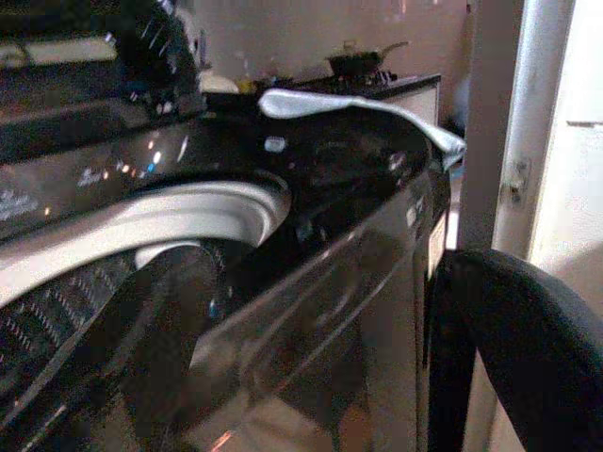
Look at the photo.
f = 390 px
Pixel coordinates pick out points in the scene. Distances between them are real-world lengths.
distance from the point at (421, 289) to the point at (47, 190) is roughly four hundred forty-one millimetres
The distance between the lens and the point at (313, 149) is four hundred thirty-five millimetres.
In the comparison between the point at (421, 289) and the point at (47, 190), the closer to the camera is the point at (421, 289).
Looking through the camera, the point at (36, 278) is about five hundred thirty millimetres away.
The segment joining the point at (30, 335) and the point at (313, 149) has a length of four hundred seventy-six millimetres.
